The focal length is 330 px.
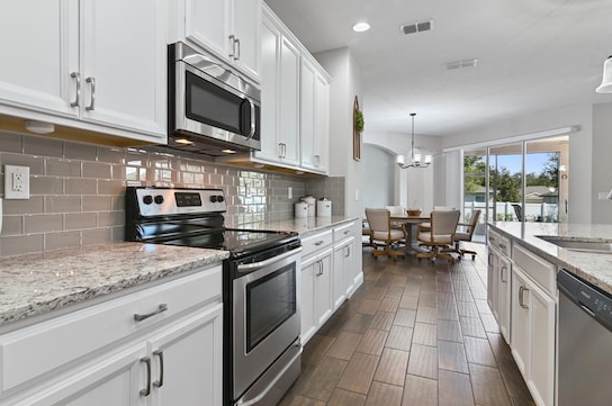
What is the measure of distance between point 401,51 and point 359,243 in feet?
7.37

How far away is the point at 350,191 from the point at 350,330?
1490 mm

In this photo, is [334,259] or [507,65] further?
[507,65]

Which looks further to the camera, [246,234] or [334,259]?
[334,259]

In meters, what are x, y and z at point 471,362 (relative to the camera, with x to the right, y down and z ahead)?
(1.10, 1.07, 2.32)

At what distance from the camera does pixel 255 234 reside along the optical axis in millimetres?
1926

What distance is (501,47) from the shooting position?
12.4 ft

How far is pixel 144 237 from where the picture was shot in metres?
1.58

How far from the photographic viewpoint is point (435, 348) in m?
2.52

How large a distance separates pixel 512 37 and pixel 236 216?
3372 mm

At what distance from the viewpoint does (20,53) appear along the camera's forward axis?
0.91m

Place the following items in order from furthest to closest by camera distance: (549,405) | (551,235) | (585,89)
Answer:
(585,89)
(551,235)
(549,405)

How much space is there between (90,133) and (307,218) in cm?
222

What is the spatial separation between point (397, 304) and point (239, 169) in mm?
2156

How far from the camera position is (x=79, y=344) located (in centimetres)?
77

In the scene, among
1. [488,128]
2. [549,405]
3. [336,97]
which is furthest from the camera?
[488,128]

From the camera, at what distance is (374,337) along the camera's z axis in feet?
8.69

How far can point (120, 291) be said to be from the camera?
887 millimetres

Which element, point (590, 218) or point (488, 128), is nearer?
point (590, 218)

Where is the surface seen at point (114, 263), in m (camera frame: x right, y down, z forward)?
(-0.63, 0.20, 1.06)

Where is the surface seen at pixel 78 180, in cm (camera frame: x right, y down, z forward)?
(-98, -10, 136)

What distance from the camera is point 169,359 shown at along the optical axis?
1053 mm

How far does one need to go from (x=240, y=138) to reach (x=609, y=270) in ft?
5.54
